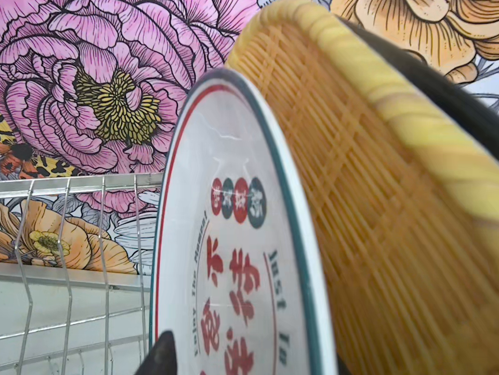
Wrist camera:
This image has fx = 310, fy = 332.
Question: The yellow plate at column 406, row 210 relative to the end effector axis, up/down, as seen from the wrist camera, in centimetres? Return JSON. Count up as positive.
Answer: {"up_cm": 4.1}

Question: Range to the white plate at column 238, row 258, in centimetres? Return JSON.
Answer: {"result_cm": 12.4}

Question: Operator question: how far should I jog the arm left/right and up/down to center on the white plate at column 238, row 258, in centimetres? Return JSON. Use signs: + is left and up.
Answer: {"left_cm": 0.2, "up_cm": 0.1}

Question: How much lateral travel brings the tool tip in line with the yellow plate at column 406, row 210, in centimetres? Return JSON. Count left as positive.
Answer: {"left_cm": -4.3}

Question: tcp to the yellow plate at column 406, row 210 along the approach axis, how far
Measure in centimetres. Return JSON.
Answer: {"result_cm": 0.6}

